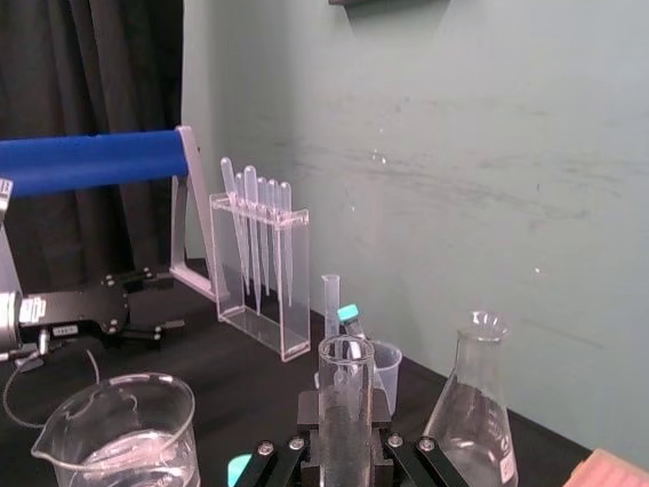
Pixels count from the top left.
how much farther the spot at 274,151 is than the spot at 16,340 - 740 mm
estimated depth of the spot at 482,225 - 739 mm
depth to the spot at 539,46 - 617 mm
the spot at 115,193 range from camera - 1061 mm
